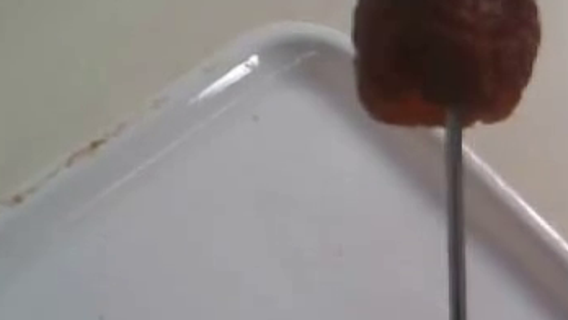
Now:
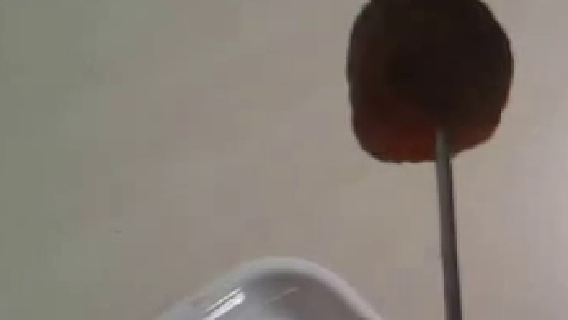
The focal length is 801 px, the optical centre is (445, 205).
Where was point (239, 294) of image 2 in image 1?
[251, 62]
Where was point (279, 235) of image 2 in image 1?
[292, 0]
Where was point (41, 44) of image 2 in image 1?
out of view
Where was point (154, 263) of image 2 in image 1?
[158, 29]
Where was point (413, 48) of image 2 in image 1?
moved
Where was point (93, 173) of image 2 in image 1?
out of view
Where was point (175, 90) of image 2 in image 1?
out of view
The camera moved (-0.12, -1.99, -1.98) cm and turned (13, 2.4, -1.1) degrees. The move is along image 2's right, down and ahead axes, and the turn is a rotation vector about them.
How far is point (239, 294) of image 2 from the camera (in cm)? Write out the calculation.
In image 1: (251, 62)
Lens distortion: small
Without the rotation = (251, 62) rotated by (-13, -2.4, 1.1) degrees = (219, 241)
Disparity in y = 241 - 294 = -53 px
Pixels from centre = 241 - 205 = 36 px
Depth = (focal length × move down - pixels from centre × move ahead) / disparity = (801 × (-1.99) - 36 × (-1.98)) / (-53) = (-1593.99 - (-71.28)) / (-53) = -1522.71 / (-53) = 28.7 cm
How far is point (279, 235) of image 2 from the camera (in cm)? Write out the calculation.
In image 1: (292, 0)
Lens distortion: small
Without the rotation = (292, 0) rotated by (-13, -2.4, 1.1) degrees = (264, 182)
Disparity in y = 182 - 235 = -53 px
Pixels from centre = 182 - 205 = -23 px
Depth = (focal length × move down - pixels from centre × move ahead) / disparity = (801 × (-1.99) - (-23) × (-1.98)) / (-53) = (-1593.99 - 45.54) / (-53) = -1639.53 / (-53) = 30.9 cm
